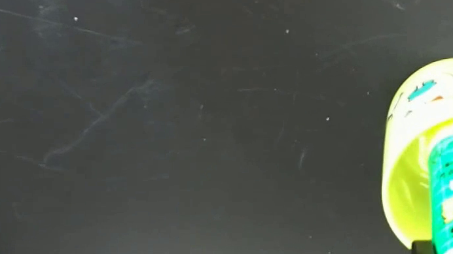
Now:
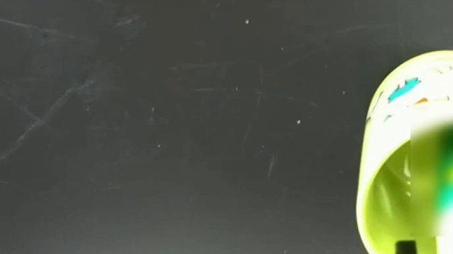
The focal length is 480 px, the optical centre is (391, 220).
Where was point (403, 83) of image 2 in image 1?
[421, 85]
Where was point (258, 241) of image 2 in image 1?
[287, 226]
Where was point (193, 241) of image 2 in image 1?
[229, 226]
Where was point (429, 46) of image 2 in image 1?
[443, 53]
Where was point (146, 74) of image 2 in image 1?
[198, 76]
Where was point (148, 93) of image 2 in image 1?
[199, 92]
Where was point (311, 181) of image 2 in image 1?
[337, 172]
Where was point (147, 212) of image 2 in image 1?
[190, 199]
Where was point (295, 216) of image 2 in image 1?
[321, 204]
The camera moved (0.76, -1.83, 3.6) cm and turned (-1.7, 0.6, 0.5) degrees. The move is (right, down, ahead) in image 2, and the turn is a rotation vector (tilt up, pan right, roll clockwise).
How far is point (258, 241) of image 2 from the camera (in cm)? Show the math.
Same point in image 1: (287, 226)
Lens distortion: small
Corrected for the turn = (287, 226) rotated by (1.7, -0.6, -0.5) degrees = (282, 213)
Parallax in y = 213 − 241 = -28 px
Pixels from centre = 213 − 220 = -7 px
Depth = (focal length × move down − pixels from centre × move ahead) / parallax = (480 × (-1.83) − (-7) × 3.6) / (-28) = (-878.4 − (-25.2)) / (-28) = -853.2 / (-28) = 30.5 cm
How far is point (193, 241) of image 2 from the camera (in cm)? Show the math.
Same point in image 1: (229, 226)
Lens distortion: small
Corrected for the turn = (229, 226) rotated by (1.7, -0.6, -0.5) degrees = (223, 213)
Parallax in x = 223 − 193 = 30 px
Pixels from centre = 223 − 391 = -168 px
Depth = (focal length × move right − pixels from centre × move ahead) / parallax = (480 × 0.76 − (-168) × 3.6) / 30 = (364.8 − (-604.8)) / 30 = 969.6 / 30 = 32.3 cm
